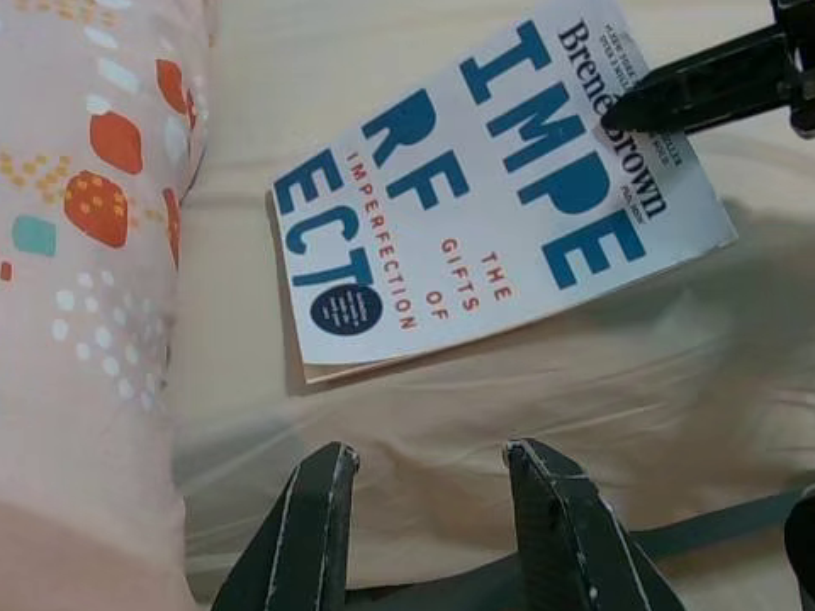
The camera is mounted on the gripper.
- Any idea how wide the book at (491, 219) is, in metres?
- Approximately 0.179 metres.
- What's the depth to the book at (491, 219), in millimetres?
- Close to 341 millimetres.
